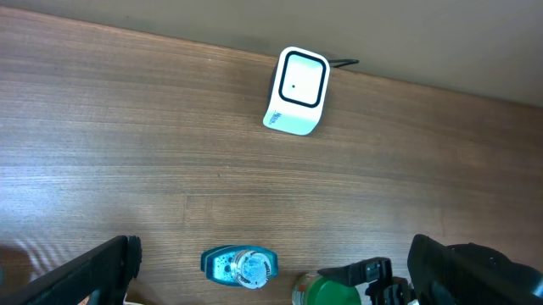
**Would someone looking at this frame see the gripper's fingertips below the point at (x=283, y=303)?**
no

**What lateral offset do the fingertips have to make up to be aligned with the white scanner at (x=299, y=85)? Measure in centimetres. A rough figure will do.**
right by 4

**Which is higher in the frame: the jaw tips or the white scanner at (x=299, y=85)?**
the white scanner at (x=299, y=85)

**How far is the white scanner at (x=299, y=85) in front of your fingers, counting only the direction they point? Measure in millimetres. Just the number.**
382

